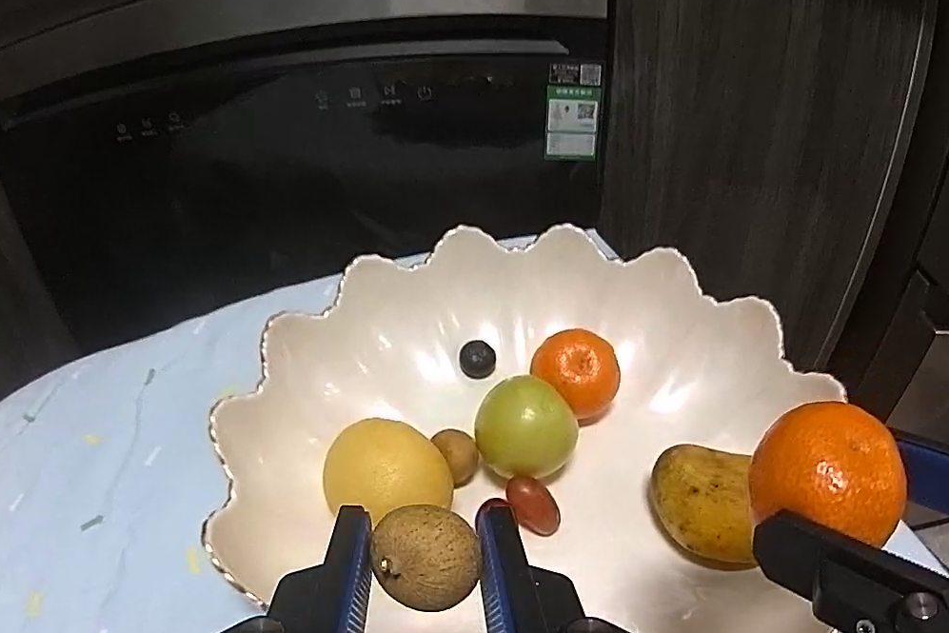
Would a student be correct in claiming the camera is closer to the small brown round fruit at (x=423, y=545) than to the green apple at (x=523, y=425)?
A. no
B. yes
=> B.
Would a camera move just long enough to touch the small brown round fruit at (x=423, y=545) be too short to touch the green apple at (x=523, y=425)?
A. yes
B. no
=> A.
